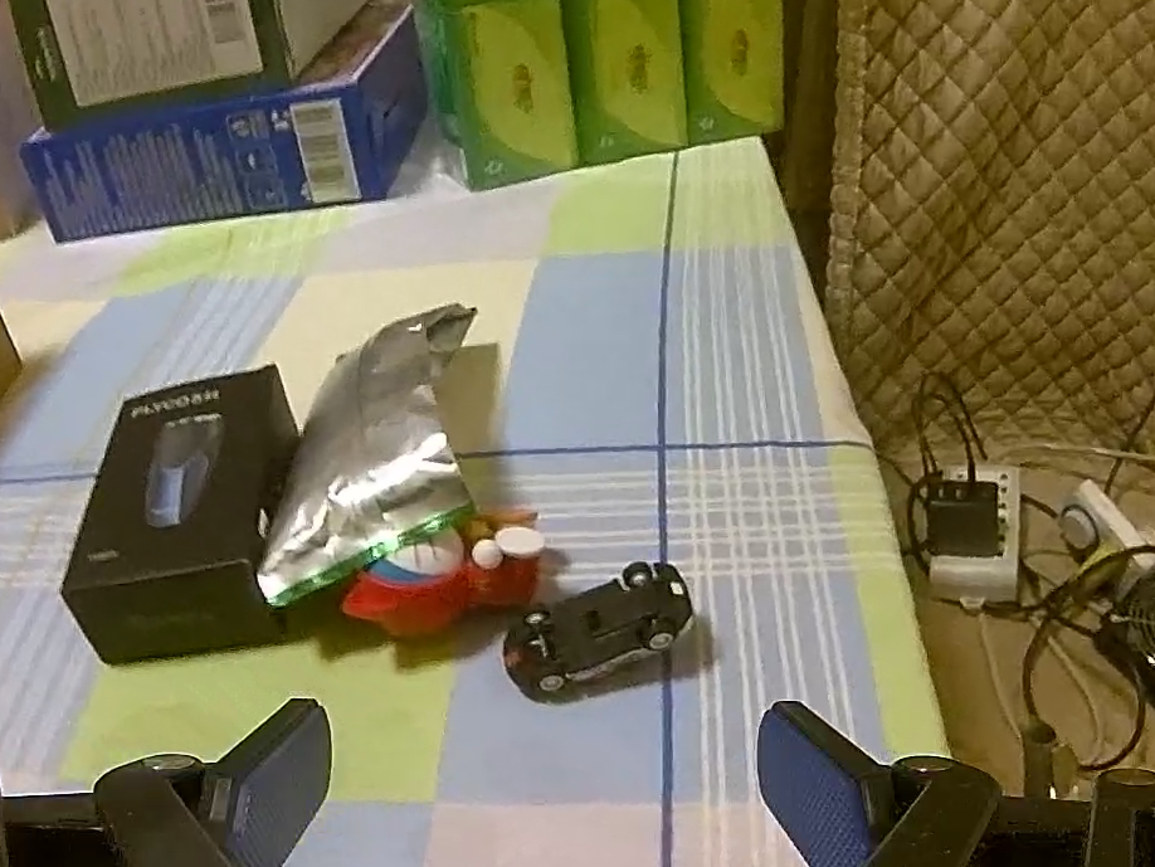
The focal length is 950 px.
### Would shoving the silver foil pouch leftward bring it closer to the middle of the picture?
1: yes 2: no
2

### Suppose the image is cut down the middle and the two halves trade places. Would the silver foil pouch then sit in the left-hand half?
1: no 2: yes
1

